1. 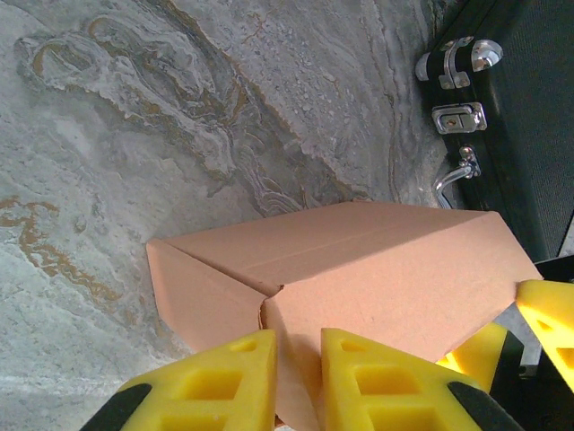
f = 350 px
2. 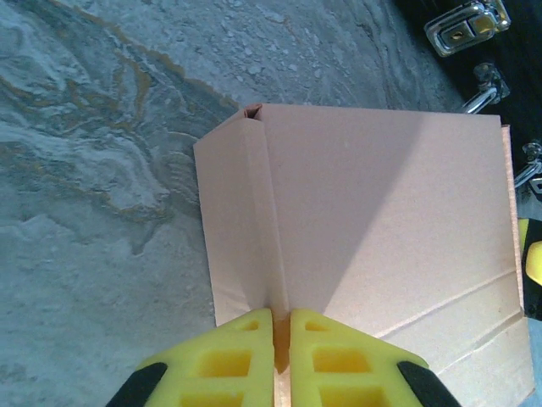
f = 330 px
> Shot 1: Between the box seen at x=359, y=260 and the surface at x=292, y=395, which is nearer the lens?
the surface at x=292, y=395
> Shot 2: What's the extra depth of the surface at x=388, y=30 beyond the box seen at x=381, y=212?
8.8 cm
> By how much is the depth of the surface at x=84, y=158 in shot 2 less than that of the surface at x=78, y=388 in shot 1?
6.1 cm
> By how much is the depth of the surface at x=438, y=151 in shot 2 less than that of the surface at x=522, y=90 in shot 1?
14.7 cm
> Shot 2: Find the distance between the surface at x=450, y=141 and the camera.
14.0 cm
